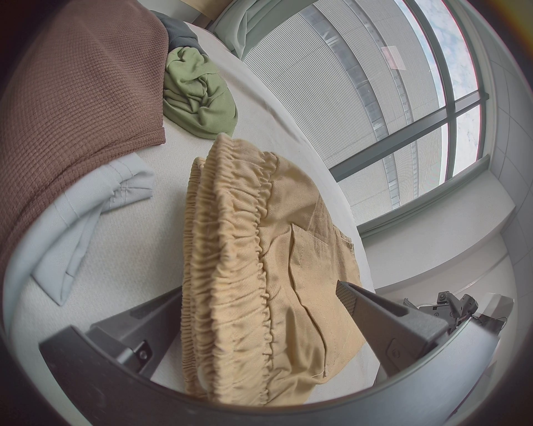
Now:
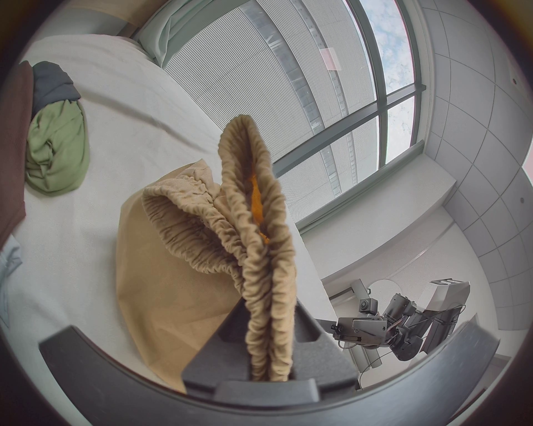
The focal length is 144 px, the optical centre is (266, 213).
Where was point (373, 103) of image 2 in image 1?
[442, 109]
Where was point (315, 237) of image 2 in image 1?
[372, 246]
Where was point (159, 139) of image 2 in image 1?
[271, 121]
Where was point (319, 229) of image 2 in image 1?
[377, 237]
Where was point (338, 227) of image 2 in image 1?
[397, 238]
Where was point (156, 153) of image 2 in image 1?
[274, 133]
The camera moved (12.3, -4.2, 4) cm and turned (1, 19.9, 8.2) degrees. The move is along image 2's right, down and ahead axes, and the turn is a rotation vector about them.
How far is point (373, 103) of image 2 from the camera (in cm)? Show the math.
Match in image 1: (442, 109)
Lens distortion: too large to triangulate
Depth by eye ≈ 111.0 cm
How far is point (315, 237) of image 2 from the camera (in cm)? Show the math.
Match in image 1: (372, 246)
Lens distortion: too large to triangulate
Depth by eye ≈ 202.8 cm
